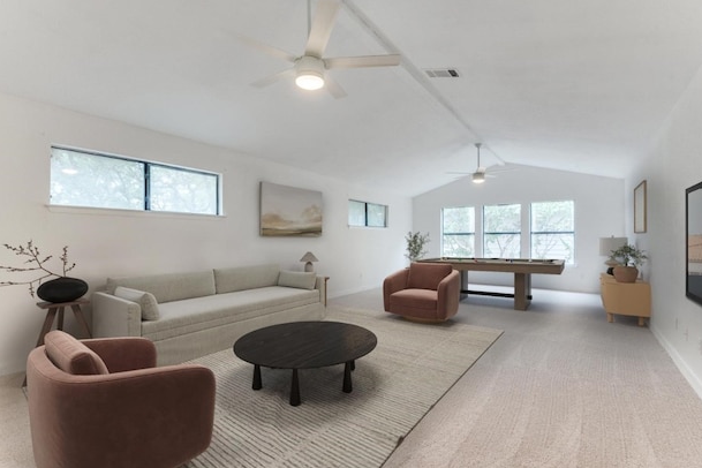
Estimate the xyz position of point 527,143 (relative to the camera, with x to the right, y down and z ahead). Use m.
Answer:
(3.14, -1.61, 6.00)

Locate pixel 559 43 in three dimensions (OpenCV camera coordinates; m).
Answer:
(1.59, -1.45, 2.57)

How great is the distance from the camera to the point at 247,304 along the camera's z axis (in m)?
3.84

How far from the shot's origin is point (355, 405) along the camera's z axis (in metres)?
2.42

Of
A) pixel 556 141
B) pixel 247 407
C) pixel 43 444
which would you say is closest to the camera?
pixel 43 444

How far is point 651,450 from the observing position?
1920 mm

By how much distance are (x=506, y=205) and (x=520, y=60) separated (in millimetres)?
6347

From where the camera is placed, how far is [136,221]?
3.88m

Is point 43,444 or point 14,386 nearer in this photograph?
point 43,444

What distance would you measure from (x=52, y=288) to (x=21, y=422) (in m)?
1.08

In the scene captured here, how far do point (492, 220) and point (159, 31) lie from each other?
829 cm

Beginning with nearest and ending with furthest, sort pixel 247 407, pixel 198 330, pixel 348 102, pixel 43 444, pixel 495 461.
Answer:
1. pixel 43 444
2. pixel 495 461
3. pixel 247 407
4. pixel 198 330
5. pixel 348 102

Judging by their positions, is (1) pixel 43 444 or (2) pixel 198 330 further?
(2) pixel 198 330

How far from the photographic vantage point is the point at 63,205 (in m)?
3.33

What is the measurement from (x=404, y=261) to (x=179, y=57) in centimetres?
766

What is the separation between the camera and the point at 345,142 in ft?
17.9

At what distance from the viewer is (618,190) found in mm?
7426

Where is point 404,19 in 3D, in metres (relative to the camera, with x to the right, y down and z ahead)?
(0.42, -1.73, 2.70)

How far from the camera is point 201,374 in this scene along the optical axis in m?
1.68

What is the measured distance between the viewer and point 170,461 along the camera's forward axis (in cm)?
157

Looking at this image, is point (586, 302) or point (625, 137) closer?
point (625, 137)

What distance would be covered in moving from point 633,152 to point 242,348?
602 cm

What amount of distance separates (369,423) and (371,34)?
3.16m
